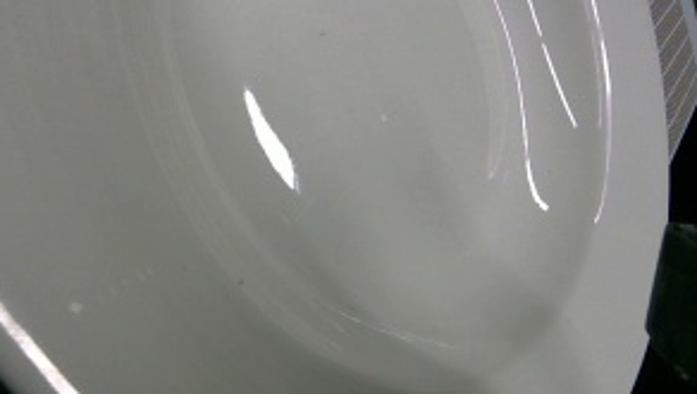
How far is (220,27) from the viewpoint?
0.10m

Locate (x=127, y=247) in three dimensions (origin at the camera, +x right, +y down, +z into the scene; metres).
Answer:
(-0.029, 0.007, 0.067)

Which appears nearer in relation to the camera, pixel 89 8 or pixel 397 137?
pixel 89 8

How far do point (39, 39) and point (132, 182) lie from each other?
0.067ft

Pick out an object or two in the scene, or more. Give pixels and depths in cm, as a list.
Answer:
- plate (321,158): 11.7 cm

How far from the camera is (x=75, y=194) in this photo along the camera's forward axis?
0.206 ft

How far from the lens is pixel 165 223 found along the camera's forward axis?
73 millimetres

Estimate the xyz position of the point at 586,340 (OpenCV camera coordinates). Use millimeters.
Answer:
(63, 38, 135)

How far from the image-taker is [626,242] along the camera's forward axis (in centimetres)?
15.5

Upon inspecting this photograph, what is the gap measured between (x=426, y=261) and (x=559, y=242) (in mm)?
46

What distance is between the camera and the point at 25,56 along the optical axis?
0.200 feet

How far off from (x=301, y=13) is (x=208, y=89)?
0.03 meters

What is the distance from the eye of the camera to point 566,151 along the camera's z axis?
0.529 feet

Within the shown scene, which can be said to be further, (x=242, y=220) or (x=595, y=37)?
(x=595, y=37)

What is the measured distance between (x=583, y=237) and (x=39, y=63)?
142 millimetres

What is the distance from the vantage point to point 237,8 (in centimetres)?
10.6

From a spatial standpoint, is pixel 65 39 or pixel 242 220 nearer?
pixel 65 39

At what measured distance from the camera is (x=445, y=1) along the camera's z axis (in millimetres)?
151
